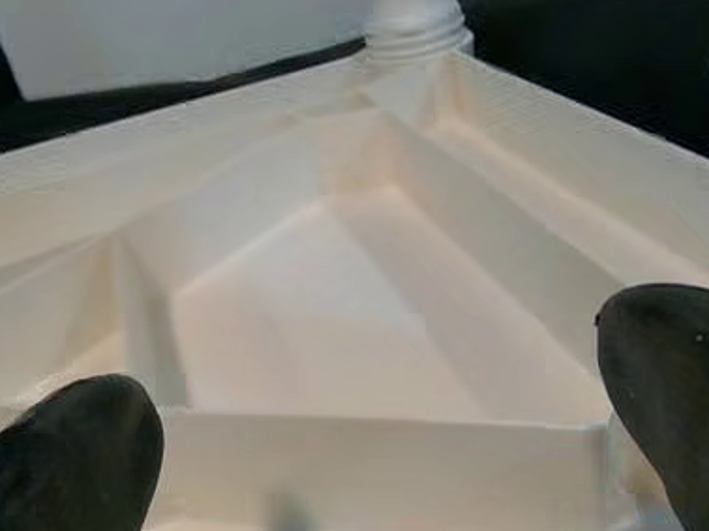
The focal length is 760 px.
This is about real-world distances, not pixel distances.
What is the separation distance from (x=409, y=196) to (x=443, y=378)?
0.119m

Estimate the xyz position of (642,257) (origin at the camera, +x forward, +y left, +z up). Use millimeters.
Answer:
(246, -91, 2)

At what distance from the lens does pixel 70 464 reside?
2.93 inches

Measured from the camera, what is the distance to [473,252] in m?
0.265

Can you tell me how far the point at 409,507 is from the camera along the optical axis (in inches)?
6.39

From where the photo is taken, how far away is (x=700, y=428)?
0.272ft

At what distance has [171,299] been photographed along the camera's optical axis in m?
0.270

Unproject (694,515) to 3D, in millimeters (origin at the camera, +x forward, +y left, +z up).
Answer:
(85, -37, -27)

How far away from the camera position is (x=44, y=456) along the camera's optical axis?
7.2cm

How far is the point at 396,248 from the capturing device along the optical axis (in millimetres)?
285

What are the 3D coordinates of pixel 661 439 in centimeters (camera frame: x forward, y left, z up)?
(9.2, -3.6, -2.1)

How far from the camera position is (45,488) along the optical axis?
0.227ft

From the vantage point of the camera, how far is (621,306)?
0.331ft
